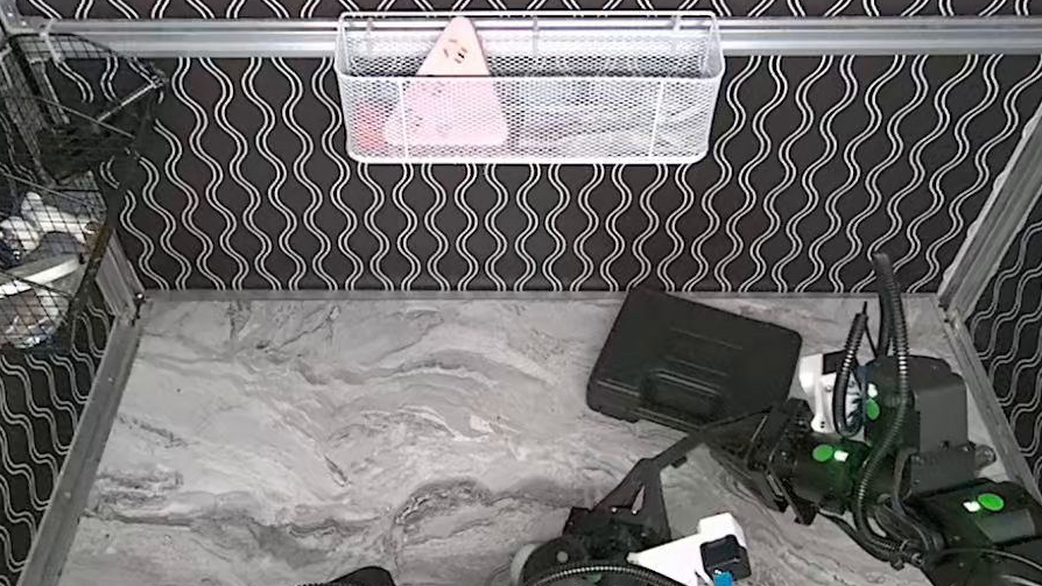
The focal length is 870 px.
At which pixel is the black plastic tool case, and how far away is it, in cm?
(666, 360), 109.0 cm
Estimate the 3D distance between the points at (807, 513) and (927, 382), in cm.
18.1
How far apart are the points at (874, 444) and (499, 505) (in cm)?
48.5
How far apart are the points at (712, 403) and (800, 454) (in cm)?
36.4
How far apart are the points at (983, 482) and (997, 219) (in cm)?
65.9
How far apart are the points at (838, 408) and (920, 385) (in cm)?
7.4
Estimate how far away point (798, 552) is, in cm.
98.4
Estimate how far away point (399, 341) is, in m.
1.18
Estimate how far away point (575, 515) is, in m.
0.75
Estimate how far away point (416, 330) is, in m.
1.19
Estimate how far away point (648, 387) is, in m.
1.06
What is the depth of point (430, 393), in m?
1.13
